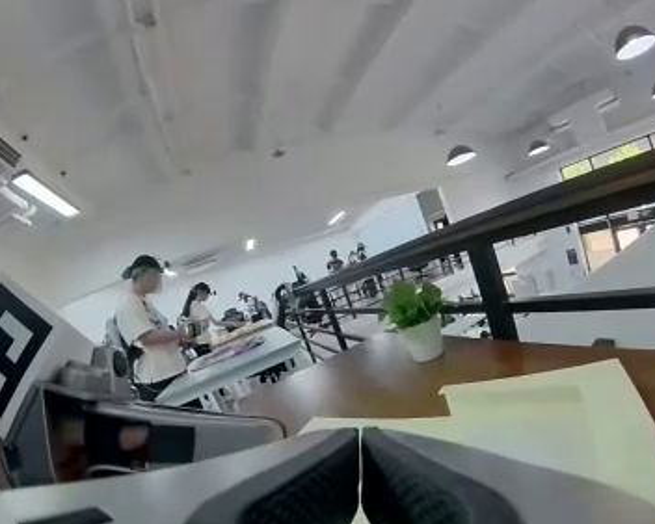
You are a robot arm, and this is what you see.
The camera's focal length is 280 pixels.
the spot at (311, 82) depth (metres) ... 3.43
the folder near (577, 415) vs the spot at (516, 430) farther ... spot at (516, 430)
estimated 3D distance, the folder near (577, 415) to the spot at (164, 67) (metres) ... 3.43
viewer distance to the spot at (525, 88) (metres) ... 3.85
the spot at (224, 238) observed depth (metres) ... 4.25
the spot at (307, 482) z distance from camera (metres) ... 0.07
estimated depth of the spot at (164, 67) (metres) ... 2.29
